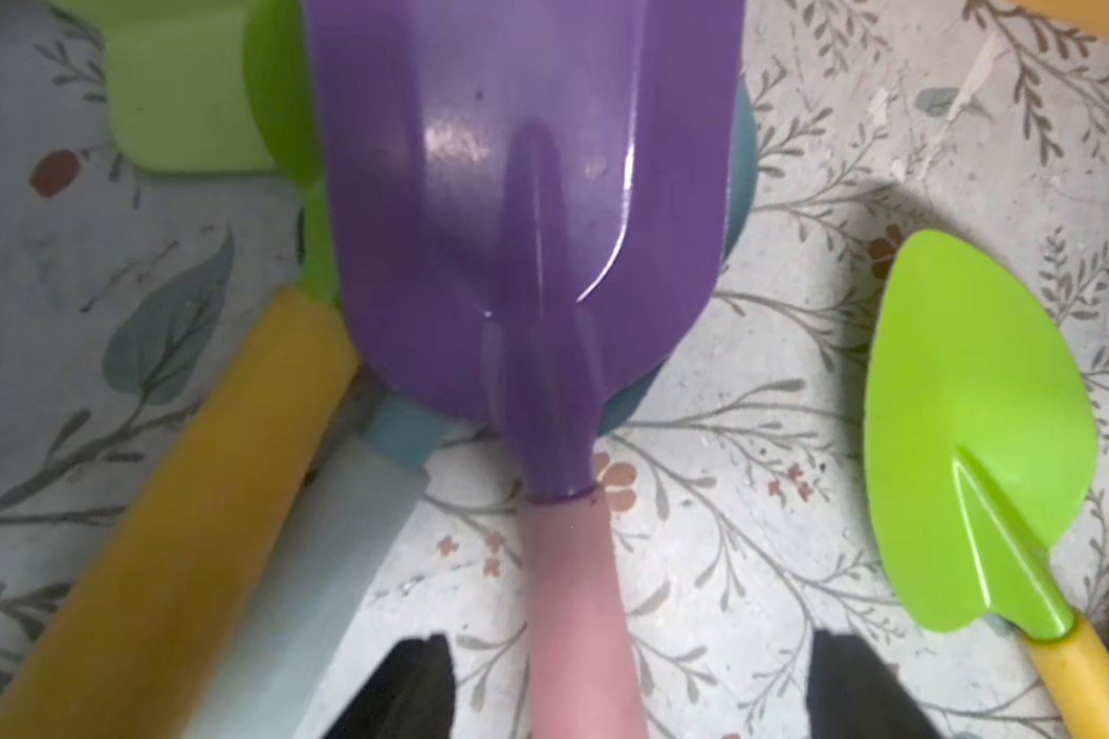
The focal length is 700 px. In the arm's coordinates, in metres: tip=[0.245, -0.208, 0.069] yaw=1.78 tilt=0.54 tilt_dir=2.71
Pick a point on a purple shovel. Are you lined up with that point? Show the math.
Purple shovel: at (519, 79)
Going straight down, the gripper lands at: (528, 521)
Offset right in the picture ≈ -0.009 m
Offset up in the picture ≈ 0.077 m
Picture right, in the arm's axes = (cos(yaw), sin(yaw)) = (cos(1.78), sin(1.78)) = (-0.208, 0.978)
Picture up, in the arm's axes = (-sin(yaw), cos(yaw)) = (-0.978, -0.208)
Move = offset right * picture right + offset up * picture up = -0.009 * (-0.208, 0.978) + 0.077 * (-0.978, -0.208) = (-0.073, -0.025) m
Target = tip + move = (0.245, -0.208) + (-0.073, -0.025) = (0.172, -0.233) m
Length of the move = sqrt((-0.073)^2 + (-0.025)^2) = 0.077 m
Lined up (within 0.02 m)? 0.077 >= 0.02, so no
